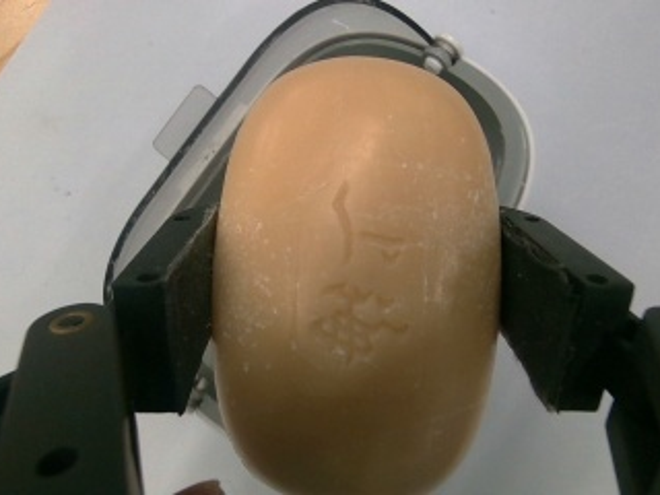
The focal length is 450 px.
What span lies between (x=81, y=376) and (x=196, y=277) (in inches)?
1.17

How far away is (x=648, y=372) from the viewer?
0.215 feet

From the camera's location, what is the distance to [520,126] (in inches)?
6.79

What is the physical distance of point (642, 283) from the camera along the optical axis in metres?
0.17

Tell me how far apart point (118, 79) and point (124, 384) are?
0.16 meters

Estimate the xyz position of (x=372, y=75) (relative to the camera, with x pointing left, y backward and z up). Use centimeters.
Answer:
(-0.9, -9.4, 3.6)

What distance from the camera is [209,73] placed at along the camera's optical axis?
0.601ft

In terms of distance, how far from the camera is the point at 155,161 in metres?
0.18

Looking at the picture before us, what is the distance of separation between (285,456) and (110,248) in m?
0.13

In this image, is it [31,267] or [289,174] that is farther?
[31,267]

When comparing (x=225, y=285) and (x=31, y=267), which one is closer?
(x=225, y=285)

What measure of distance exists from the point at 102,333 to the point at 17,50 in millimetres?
182

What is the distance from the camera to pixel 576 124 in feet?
0.56

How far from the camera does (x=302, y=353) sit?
0.08 metres

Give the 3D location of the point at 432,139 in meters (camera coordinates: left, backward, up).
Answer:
(-0.020, -0.088, 0.021)

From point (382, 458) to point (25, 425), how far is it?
0.06m

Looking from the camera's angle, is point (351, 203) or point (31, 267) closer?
point (351, 203)

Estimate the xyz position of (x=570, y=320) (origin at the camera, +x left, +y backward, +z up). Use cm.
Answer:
(-4.0, -7.6, -1.2)

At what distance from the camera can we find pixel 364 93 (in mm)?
90

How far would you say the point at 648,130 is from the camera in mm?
171
